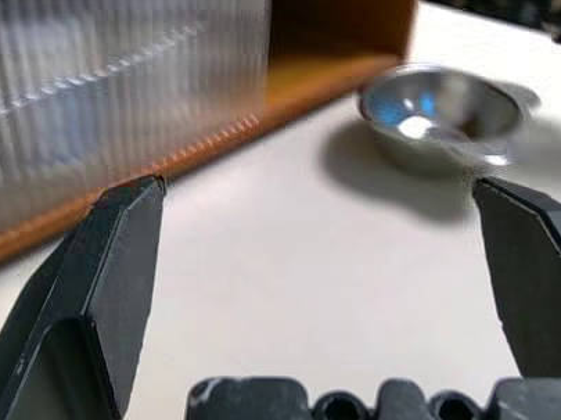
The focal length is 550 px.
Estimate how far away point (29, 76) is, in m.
0.255
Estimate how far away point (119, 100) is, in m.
0.299
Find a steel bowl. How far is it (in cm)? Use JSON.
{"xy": [438, 119], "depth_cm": 44.7}
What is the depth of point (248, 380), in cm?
6.1
